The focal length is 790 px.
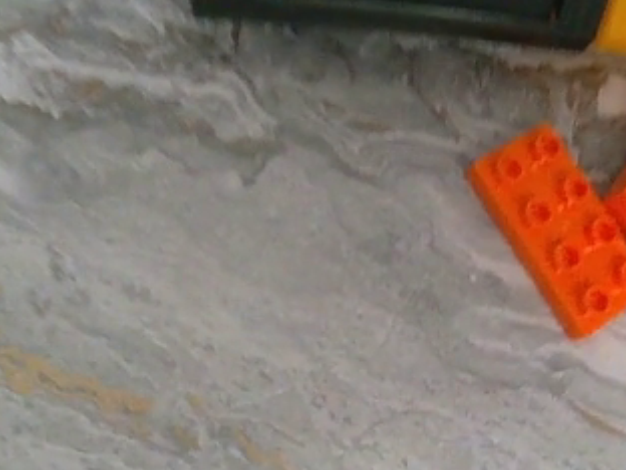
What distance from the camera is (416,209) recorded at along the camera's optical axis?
0.791 feet

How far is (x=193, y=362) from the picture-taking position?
21.9 cm

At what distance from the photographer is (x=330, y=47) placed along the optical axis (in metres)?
0.252

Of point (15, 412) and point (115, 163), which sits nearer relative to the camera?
point (15, 412)

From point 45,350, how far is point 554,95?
0.576ft

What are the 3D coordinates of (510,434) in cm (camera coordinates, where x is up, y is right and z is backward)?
(-5.9, 5.8, -22.6)

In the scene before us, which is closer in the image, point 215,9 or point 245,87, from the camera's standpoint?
point 215,9

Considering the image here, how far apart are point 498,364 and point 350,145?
0.080m

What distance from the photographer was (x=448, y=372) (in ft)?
0.750

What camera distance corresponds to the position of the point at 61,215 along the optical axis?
8.81 inches

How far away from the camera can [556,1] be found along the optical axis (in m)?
0.226

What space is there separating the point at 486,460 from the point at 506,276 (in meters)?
0.056

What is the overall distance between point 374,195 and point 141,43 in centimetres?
8.2

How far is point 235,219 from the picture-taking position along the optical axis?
23.1 centimetres

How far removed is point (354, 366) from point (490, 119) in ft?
0.306

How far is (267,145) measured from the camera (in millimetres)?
239

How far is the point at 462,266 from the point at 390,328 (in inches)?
1.20

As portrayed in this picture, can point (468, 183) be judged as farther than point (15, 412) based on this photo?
Yes

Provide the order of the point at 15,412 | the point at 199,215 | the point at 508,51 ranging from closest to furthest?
1. the point at 15,412
2. the point at 199,215
3. the point at 508,51

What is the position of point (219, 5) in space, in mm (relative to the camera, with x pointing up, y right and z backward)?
(61, -24, -215)

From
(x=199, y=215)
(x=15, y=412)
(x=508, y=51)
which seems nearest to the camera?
(x=15, y=412)

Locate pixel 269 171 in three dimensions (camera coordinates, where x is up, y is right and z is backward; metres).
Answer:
(0.019, -0.012, -0.237)

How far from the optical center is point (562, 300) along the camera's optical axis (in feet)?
0.754
